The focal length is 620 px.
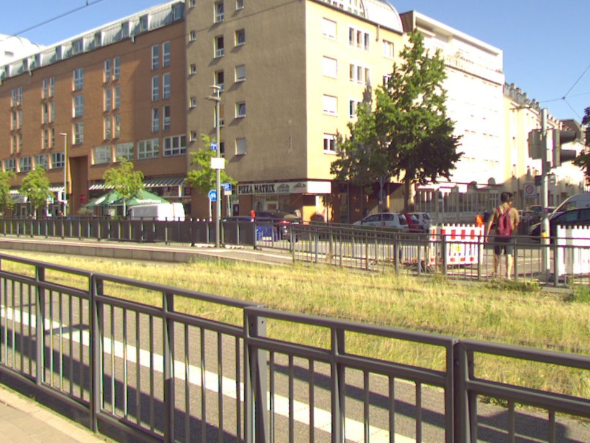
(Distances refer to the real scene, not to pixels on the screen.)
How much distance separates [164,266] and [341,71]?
105 feet

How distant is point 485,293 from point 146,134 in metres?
48.4

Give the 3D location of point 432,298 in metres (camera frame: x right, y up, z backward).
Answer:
(2.29, -1.23, -10.42)

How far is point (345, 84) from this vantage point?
45948 mm

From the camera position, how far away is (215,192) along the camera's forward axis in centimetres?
3893

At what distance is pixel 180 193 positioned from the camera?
51.9m

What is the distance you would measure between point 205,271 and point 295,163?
29.0m

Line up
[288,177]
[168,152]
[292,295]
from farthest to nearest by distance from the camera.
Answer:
1. [168,152]
2. [288,177]
3. [292,295]

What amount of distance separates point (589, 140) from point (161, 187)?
3717 centimetres

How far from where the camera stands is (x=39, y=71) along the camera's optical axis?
68.5 meters

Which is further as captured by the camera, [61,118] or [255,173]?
[61,118]

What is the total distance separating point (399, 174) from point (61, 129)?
38998mm

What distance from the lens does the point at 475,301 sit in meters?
9.85

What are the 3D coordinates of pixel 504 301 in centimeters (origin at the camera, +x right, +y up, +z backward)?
(326, -121, -977)

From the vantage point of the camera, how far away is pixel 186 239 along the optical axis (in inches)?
806

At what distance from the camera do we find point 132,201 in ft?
157

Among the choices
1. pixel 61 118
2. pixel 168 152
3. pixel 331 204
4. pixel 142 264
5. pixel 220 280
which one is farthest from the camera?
pixel 61 118

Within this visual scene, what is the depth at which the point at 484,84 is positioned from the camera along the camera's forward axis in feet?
222

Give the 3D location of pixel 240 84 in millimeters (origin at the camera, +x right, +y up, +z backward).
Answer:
(-4228, 10097, -46592)

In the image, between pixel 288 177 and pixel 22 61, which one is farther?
pixel 22 61

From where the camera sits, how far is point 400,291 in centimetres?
1115

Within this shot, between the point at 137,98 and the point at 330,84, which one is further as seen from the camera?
the point at 137,98

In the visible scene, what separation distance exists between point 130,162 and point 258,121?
17713 millimetres
